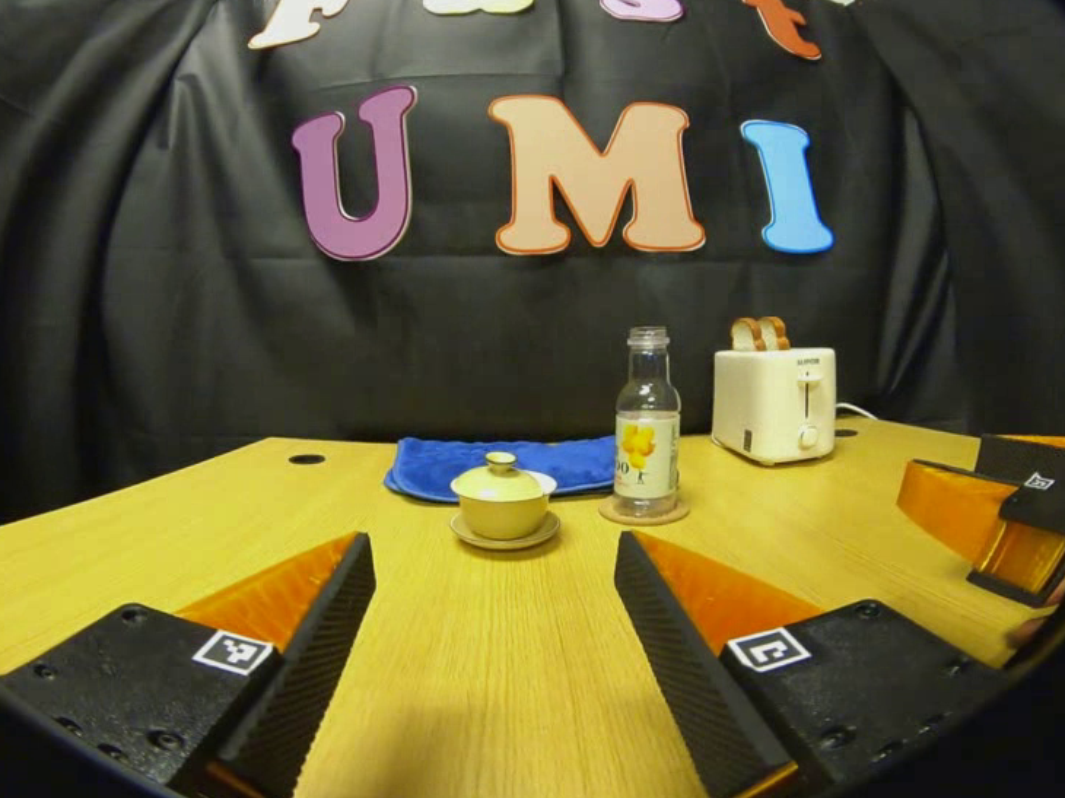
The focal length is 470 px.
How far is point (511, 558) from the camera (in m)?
0.326
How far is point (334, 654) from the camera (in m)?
0.088
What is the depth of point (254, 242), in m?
0.760
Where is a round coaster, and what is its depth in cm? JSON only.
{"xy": [607, 505], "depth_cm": 43.1}
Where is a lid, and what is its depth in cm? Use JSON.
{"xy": [490, 483], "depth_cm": 34.5}
